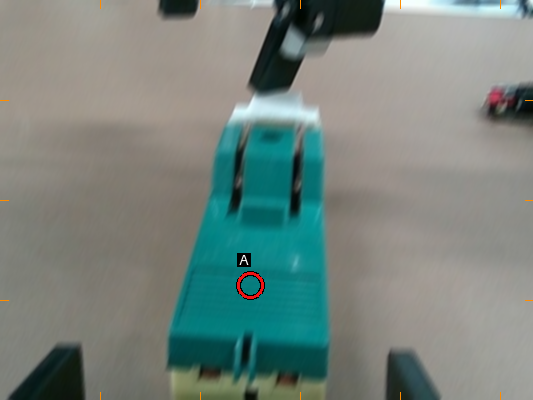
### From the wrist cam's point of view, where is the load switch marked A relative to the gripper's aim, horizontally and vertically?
Right 0.2 inches / up 1.3 inches

